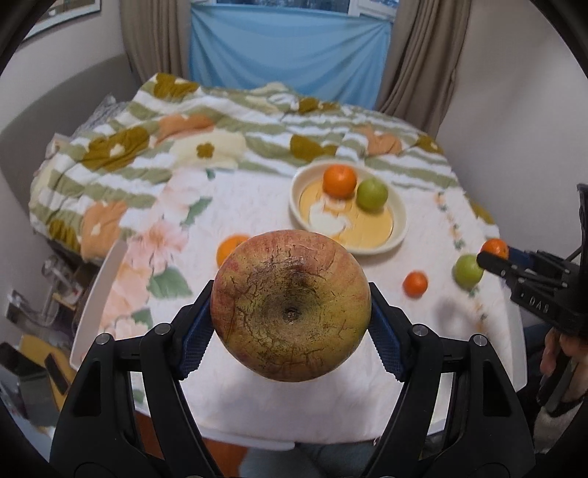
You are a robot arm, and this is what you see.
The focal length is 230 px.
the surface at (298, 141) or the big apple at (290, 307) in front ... the big apple at (290, 307)
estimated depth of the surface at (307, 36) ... 105.1 cm
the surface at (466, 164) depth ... 91.1 cm
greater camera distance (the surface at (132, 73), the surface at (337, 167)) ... the surface at (132, 73)
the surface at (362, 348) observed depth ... 23.2 cm
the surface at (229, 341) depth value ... 7.8 cm
